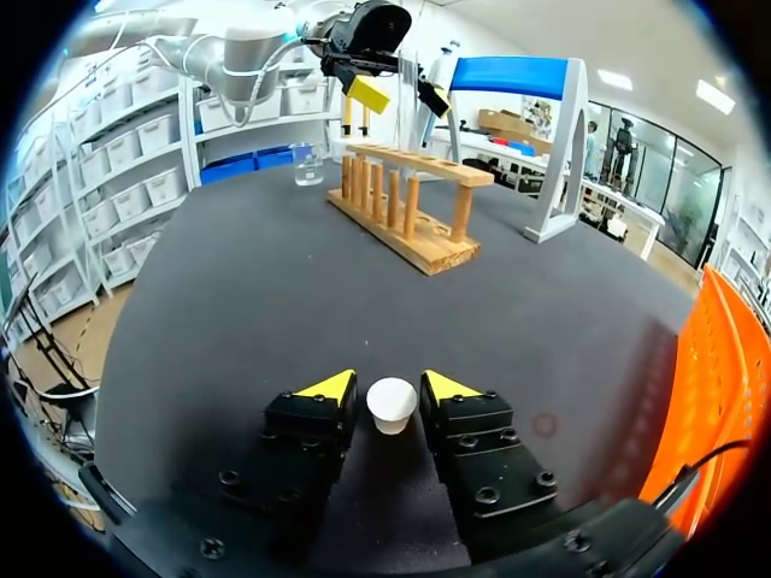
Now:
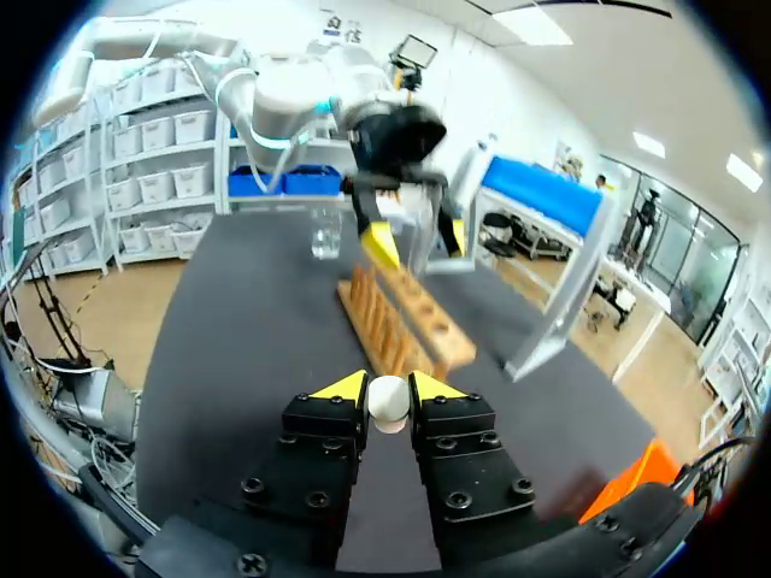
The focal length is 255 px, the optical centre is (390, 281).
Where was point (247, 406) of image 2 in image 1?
[236, 304]
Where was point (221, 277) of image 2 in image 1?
[204, 219]
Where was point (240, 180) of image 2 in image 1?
[212, 171]
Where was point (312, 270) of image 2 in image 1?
[298, 195]
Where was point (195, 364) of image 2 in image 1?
[177, 285]
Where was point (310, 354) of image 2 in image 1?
[307, 244]
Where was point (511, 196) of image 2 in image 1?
[482, 88]
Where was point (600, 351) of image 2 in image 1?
hidden
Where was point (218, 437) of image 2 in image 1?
[198, 347]
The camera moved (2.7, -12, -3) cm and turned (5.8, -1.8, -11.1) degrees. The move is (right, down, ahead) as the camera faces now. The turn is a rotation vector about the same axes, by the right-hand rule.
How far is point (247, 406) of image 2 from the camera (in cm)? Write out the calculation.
Same point in image 1: (236, 304)
Lens distortion: too large to triangulate
Estimated depth ≈ 21.6 cm
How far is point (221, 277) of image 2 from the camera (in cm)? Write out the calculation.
Same point in image 1: (204, 219)
Lens distortion: too large to triangulate
Estimated depth ≈ 38.9 cm
